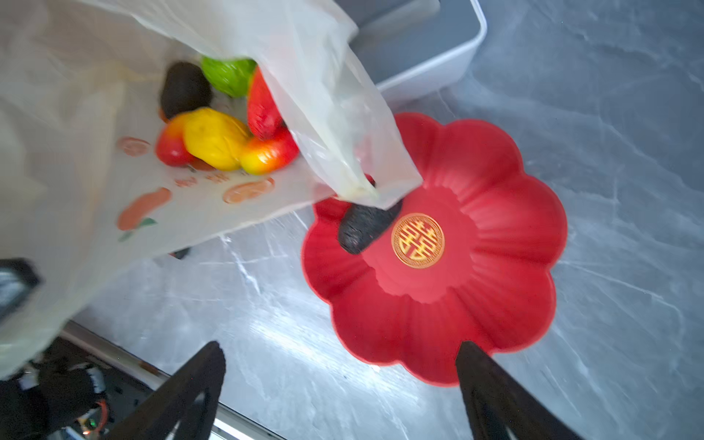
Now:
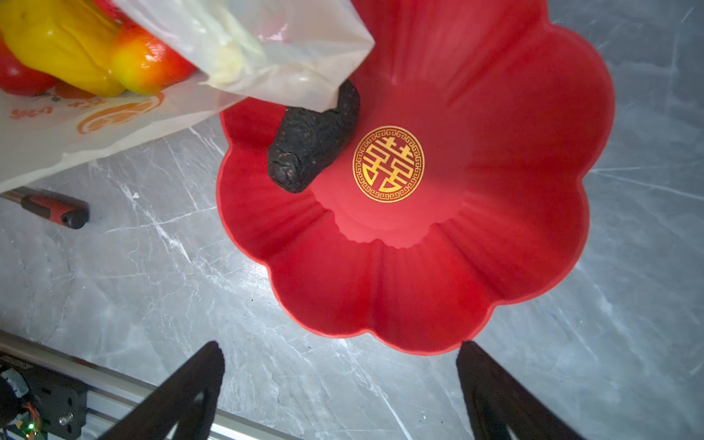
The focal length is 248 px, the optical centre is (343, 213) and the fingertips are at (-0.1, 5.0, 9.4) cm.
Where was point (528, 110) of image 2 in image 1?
[514, 219]
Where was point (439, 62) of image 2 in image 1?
[456, 179]
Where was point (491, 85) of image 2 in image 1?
[489, 200]
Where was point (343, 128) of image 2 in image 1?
[391, 217]
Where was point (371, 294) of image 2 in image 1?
[401, 335]
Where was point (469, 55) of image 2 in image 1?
[476, 179]
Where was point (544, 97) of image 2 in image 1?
[524, 213]
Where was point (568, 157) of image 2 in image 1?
[540, 253]
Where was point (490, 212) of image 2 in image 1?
[490, 284]
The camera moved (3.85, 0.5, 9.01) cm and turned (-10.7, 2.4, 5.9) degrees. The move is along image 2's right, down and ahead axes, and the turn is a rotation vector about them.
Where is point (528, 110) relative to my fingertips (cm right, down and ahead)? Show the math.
Same point in image 1: (514, 219)
Lens distortion: small, but non-square pixels can throw off triangulation
Depth by eye ~ 16.8 cm
Right of the camera ~ 12.6 cm
Down from the camera ~ -6.5 cm
From the fingertips = (right, down, depth) - fingertips = (12.6, -6.5, 16.8) - (-0.1, 5.0, 9.4) = (12.7, -11.5, 7.4) cm
Between the fingers? no
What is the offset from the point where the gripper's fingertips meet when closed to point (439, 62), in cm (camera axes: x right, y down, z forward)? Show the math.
Same point in image 1: (456, 179)
Lens distortion: small, but non-square pixels can throw off triangulation
Depth by eye ~ 18.8 cm
Right of the camera ~ 7.3 cm
Down from the camera ~ -10.7 cm
From the fingertips = (right, down, depth) - fingertips = (7.3, -10.7, 18.8) - (-0.1, 5.0, 9.4) = (7.4, -15.7, 9.4) cm
Between the fingers? no
